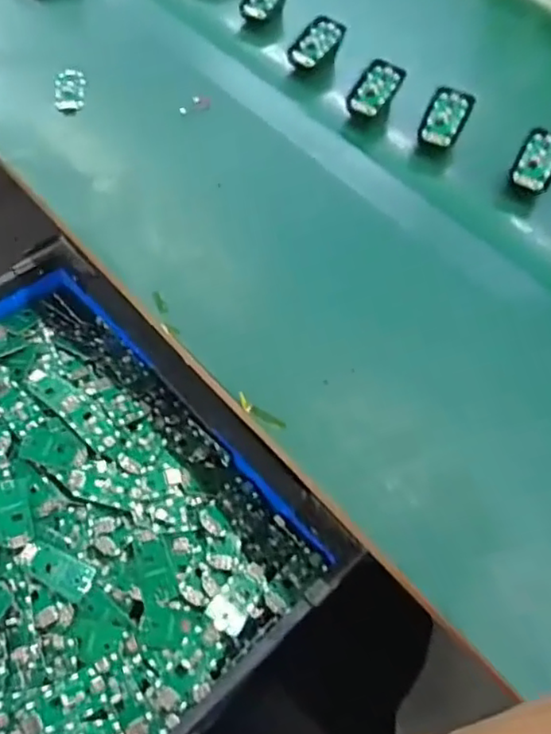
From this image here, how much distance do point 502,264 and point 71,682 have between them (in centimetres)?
54.0

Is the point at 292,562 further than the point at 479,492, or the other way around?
the point at 479,492

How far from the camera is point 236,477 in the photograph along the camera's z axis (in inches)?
23.42

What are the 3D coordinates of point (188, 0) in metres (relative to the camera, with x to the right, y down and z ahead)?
(-0.121, -0.487, 0.812)

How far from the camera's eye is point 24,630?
483 mm

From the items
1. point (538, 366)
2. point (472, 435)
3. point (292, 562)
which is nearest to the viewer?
point (292, 562)

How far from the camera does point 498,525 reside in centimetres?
70.7

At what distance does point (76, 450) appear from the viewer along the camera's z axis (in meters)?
0.557

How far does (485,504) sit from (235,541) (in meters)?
0.305

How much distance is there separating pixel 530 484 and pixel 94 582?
448 mm

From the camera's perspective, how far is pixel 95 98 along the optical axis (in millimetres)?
671

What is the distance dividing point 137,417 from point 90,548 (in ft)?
0.422

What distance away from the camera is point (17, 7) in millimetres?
770

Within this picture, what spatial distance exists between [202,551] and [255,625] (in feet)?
0.251

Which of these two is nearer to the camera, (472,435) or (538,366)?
(538,366)

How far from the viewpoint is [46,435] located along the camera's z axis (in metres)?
0.566

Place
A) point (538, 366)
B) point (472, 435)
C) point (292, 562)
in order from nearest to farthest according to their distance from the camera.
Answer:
point (292, 562), point (538, 366), point (472, 435)

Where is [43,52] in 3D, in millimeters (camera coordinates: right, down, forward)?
(-285, -381, 720)

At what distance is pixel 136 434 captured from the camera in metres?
0.583

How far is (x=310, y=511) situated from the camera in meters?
0.551

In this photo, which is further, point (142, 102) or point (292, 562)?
point (142, 102)

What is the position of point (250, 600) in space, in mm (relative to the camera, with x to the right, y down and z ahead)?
(-26, 203, 540)

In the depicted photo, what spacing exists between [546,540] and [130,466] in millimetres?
430
